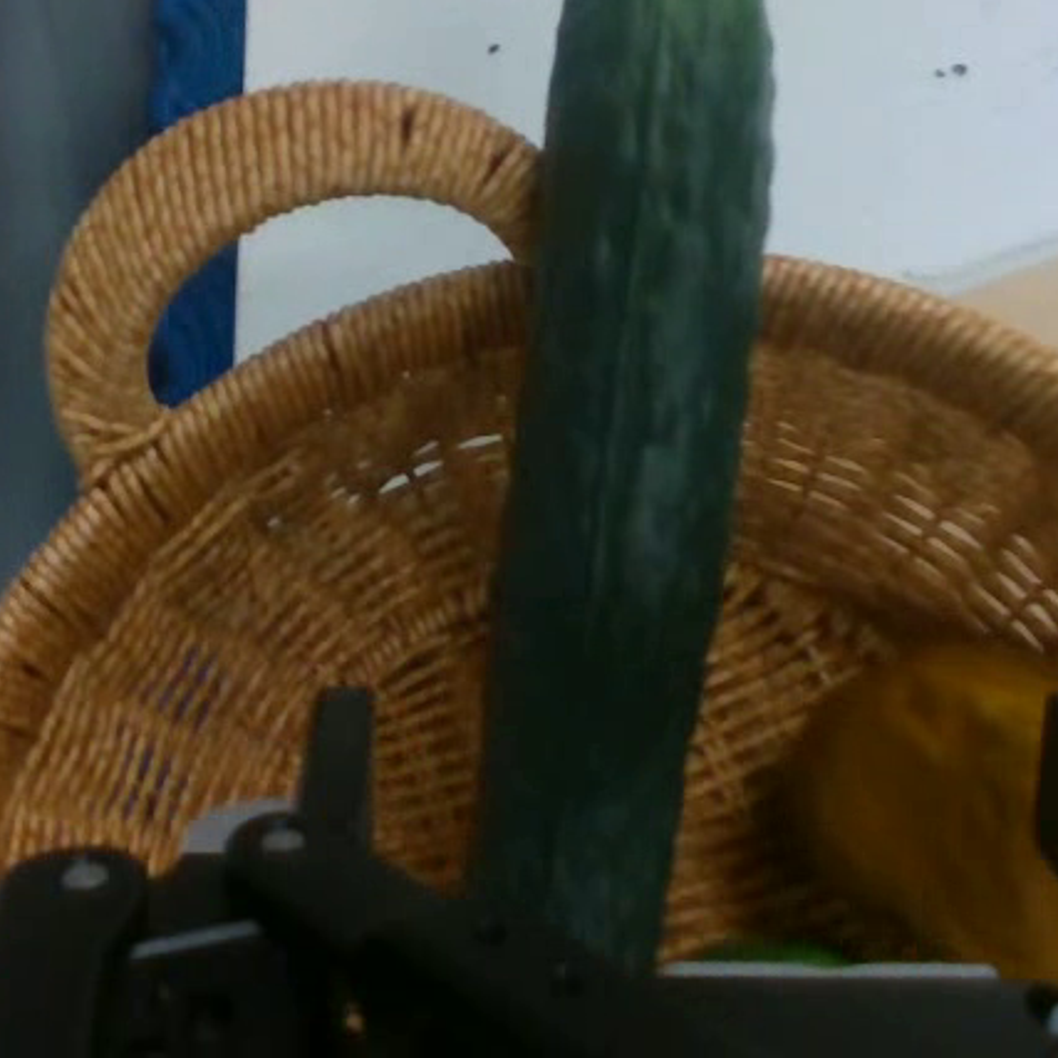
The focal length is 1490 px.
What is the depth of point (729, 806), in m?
0.314
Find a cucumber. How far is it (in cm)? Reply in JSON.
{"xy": [657, 117], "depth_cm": 23.4}
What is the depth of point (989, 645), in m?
0.288
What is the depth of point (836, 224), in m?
0.380
